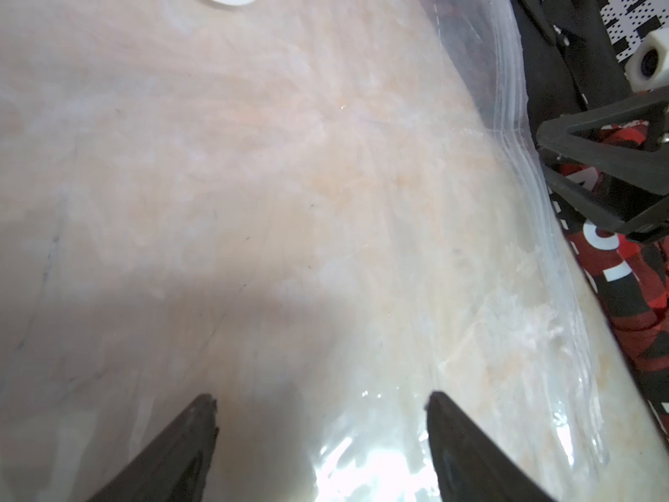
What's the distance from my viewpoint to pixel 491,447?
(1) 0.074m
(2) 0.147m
1
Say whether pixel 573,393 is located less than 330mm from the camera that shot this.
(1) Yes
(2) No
1
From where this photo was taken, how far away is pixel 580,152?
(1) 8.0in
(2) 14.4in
1
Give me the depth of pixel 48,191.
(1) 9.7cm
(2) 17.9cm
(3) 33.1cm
1
